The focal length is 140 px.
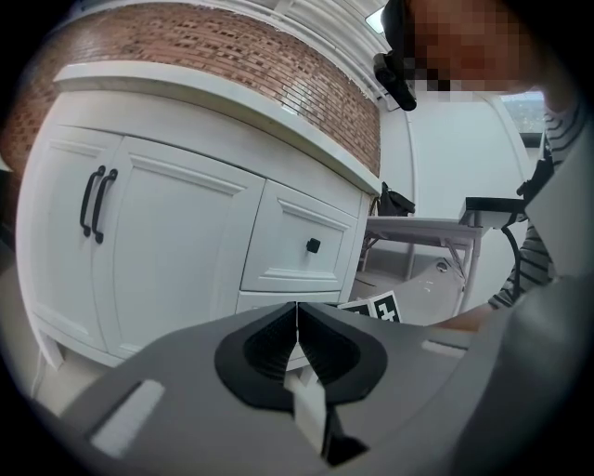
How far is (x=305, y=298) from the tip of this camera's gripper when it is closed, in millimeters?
248

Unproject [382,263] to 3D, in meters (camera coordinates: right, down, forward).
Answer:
(0.772, 0.250, 1.122)

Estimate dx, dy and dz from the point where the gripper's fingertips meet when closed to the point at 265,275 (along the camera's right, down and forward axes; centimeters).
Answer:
(-7.1, 2.9, 16.9)

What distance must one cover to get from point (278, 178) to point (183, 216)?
0.191 meters

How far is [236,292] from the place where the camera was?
0.252 meters

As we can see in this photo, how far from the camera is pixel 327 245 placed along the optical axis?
35.9 centimetres

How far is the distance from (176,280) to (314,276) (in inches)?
11.61

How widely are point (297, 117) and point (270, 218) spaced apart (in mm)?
218

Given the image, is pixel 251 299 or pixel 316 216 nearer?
pixel 251 299

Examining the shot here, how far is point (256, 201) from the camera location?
256mm

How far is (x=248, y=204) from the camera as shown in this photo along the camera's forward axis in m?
0.249

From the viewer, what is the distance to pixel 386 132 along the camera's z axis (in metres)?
1.294

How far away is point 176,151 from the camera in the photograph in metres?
0.174

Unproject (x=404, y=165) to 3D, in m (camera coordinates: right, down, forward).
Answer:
(1.081, -0.708, 1.111)

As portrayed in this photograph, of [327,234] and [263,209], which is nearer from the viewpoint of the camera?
[263,209]

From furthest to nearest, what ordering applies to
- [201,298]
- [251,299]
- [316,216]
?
[316,216]
[251,299]
[201,298]

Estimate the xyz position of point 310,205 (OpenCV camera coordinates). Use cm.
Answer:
(3.2, -6.8, 31.6)

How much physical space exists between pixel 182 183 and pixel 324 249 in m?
0.336

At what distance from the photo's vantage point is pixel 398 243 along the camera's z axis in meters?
1.048

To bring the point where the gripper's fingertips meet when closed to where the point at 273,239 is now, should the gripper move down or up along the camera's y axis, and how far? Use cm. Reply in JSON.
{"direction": "up", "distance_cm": 4.6}

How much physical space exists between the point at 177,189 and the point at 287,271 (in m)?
0.266

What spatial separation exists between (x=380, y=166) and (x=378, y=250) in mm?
939

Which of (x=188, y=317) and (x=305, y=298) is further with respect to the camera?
(x=305, y=298)

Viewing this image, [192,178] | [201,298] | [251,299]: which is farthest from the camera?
[251,299]

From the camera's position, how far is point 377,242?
120.3 cm

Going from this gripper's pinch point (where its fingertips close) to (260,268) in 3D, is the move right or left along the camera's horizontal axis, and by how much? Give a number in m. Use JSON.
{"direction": "left", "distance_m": 0.081}

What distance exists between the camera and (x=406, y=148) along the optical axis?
1.087 metres
